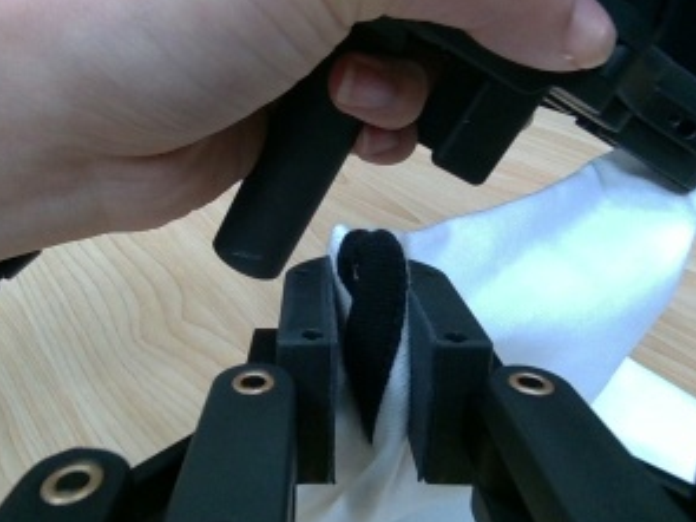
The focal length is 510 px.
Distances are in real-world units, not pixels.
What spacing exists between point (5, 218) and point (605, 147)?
417 millimetres

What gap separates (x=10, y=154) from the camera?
70mm

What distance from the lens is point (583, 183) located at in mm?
159

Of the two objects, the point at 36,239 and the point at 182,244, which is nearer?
the point at 36,239

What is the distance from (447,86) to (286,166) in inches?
1.76

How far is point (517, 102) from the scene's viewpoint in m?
0.114

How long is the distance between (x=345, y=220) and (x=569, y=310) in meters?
0.226

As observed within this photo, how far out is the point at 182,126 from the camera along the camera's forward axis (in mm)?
74

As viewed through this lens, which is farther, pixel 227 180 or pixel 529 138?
pixel 529 138

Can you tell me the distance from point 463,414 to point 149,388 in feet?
0.682

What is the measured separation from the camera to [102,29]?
0.062 metres

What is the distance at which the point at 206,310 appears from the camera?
0.980 feet

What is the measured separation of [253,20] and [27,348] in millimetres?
292

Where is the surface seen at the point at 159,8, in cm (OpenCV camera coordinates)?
(-2.3, -3.1, 6.2)

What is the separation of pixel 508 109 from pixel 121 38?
0.082 meters

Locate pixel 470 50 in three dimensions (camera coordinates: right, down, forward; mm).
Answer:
(21, -36, 90)

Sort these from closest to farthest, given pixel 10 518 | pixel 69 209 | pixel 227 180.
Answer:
pixel 10 518 → pixel 69 209 → pixel 227 180

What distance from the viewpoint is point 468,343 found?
3.64 inches

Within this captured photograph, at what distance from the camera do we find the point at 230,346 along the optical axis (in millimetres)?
277

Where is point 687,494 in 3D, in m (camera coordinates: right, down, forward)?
(0.047, 0.033, 0.074)

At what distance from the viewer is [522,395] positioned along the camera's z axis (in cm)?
8.6

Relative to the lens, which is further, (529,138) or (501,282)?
(529,138)

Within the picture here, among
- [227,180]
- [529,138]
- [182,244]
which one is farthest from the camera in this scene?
[529,138]
